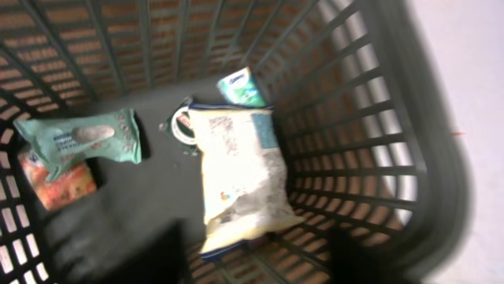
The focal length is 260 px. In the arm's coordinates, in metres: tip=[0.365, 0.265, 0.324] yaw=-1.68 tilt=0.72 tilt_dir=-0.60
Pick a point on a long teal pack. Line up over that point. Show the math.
Long teal pack: at (68, 140)
Spot straight below the gripper: (172, 197)
Offset right in the picture ≈ -0.124 m
Offset up in the picture ≈ 0.067 m
Picture right, in the arm's axes = (cos(yaw), sin(yaw)) = (cos(-1.68), sin(-1.68)) = (-0.109, -0.994)
Picture up, in the arm's axes = (-sin(yaw), cos(yaw)) = (0.994, -0.109)
Move = offset right × picture right + offset up × picture up = -0.124 × (-0.109, -0.994) + 0.067 × (0.994, -0.109) = (0.080, 0.116) m
Goal = tip + move = (0.365, 0.265) + (0.080, 0.116) = (0.445, 0.381) m
Distance to move = √(0.080² + 0.116²) = 0.141 m
Already lined up (within 0.02 m)? 0.141 ≥ 0.02, so no
